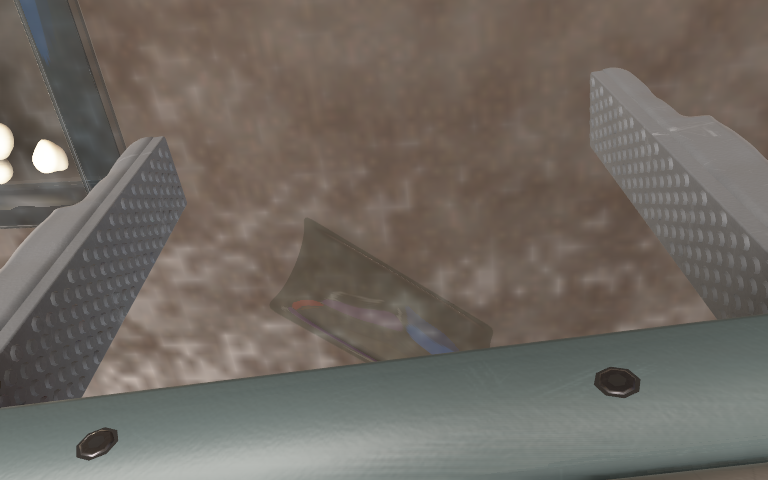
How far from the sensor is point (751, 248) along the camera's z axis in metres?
0.112

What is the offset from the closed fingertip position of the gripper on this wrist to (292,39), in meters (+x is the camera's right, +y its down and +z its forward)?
(-0.045, -0.072, 0.136)

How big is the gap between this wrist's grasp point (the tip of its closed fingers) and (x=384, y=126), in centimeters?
15.9

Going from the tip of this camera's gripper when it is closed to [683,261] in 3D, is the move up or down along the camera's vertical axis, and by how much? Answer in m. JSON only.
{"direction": "down", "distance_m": 0.035}

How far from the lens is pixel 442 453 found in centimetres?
6.7

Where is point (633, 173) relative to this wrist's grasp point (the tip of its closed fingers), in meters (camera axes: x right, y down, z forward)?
(0.065, 0.014, -0.038)

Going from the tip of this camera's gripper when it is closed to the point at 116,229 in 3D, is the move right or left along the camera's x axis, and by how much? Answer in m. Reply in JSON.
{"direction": "left", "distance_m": 0.064}

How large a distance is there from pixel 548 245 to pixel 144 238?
0.265m

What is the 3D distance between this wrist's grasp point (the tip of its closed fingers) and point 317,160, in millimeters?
175

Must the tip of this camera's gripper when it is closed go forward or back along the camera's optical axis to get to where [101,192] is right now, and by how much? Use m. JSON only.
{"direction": "back", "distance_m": 0.036}

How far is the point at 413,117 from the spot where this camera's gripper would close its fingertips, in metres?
0.156

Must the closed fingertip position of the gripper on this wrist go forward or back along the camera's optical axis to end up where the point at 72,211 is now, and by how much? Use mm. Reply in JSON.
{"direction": "back", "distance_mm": 44}

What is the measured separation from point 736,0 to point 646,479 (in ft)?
1.035

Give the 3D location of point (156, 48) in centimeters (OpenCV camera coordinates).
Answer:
(-12.0, -10.1, 35.2)

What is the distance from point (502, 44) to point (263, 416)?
291 mm

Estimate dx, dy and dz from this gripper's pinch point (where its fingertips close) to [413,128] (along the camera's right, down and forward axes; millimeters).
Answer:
(18, -30, 154)

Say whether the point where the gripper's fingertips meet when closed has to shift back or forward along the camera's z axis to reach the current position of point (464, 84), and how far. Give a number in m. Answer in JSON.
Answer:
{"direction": "forward", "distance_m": 0.139}

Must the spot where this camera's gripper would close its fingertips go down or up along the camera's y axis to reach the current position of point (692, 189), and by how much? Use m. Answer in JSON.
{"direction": "down", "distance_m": 0.021}

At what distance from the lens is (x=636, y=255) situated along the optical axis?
38.8 centimetres

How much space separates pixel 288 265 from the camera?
41.7 cm
